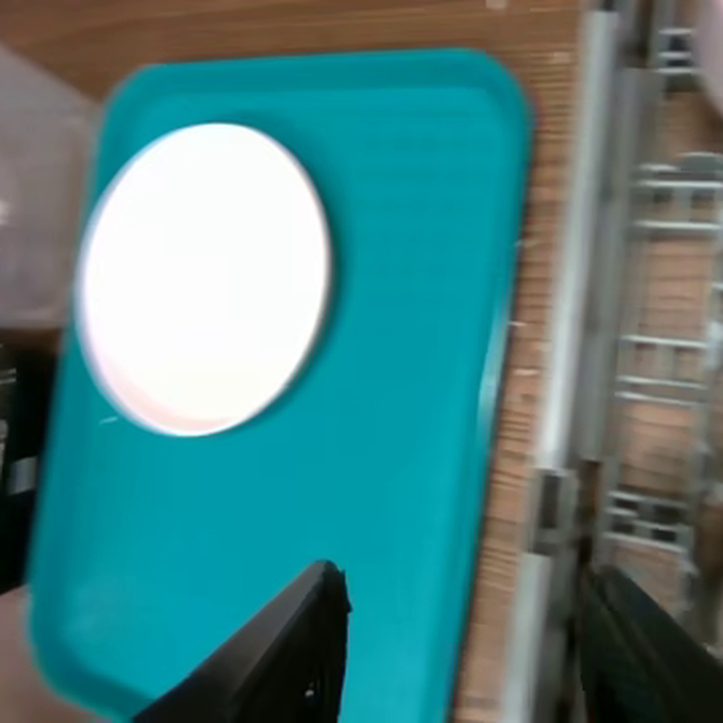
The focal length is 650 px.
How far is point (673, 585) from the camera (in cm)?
29.0
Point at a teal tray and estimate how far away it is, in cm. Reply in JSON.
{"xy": [187, 523], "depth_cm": 40.2}
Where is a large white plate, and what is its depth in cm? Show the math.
Pixel: (205, 278)
Opposite edges: (204, 125), (204, 432)
Apparent size = 432 - 125 = 307 px
Physical size ~ 18.7 cm
Distance from the camera = focal length * physical size / apparent size = 650 * 18.7 / 307 = 39.6 cm
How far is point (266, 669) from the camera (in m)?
0.062
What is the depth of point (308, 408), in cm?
37.5
